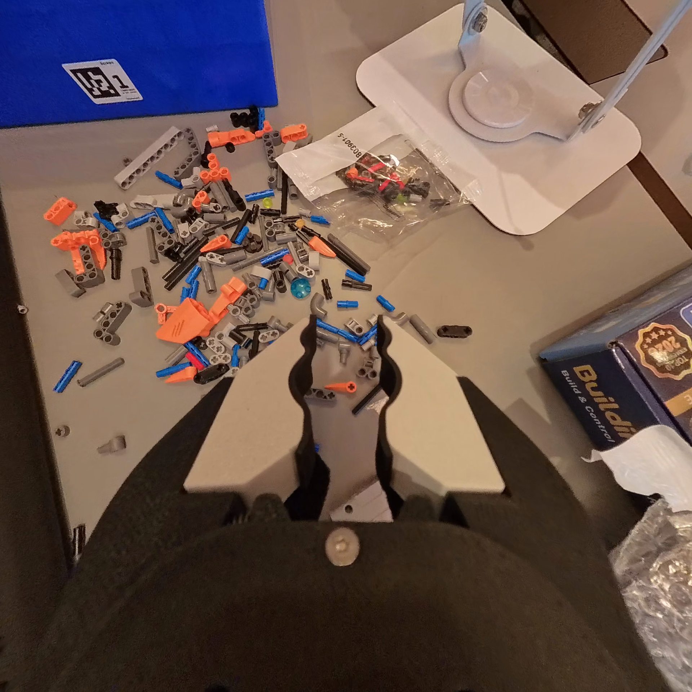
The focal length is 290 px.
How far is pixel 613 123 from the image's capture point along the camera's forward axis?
0.257 m

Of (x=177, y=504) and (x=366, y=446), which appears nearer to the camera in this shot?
(x=177, y=504)

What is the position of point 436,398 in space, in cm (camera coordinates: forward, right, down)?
(8.5, 2.6, 1.5)

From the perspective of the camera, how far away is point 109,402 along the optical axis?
20.6 cm

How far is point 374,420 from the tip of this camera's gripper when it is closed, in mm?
88

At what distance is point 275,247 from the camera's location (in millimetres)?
234

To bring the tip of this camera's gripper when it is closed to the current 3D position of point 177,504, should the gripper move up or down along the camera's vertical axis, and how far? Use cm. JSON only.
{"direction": "down", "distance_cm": 4.7}

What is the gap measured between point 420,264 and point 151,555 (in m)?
0.228

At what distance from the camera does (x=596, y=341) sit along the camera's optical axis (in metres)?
0.168

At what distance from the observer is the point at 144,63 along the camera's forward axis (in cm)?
21.8

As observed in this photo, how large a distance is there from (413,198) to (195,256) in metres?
0.181

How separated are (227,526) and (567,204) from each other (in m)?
0.315

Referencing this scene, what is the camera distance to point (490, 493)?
0.062m

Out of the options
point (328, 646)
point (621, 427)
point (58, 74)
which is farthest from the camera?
point (58, 74)

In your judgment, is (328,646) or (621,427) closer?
(328,646)

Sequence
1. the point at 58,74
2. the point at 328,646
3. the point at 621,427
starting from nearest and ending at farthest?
1. the point at 328,646
2. the point at 621,427
3. the point at 58,74

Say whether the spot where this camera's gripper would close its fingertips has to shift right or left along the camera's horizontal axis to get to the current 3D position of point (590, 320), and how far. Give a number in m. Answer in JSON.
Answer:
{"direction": "right", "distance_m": 0.187}

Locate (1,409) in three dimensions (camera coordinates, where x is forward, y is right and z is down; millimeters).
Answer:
(187, -221, 41)

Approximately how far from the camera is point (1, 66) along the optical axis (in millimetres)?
209

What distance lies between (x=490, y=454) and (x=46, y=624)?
0.258m

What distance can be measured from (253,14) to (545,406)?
1.105 ft

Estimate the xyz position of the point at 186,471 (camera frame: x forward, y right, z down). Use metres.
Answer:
(0.065, -0.036, 0.028)

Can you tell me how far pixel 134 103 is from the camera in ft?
0.808

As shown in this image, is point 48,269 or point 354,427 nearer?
point 354,427

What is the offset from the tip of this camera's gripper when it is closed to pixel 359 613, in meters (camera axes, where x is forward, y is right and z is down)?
(-0.110, 0.001, 0.054)

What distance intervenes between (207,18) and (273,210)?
0.122m

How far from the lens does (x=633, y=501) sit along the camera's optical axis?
0.192 metres
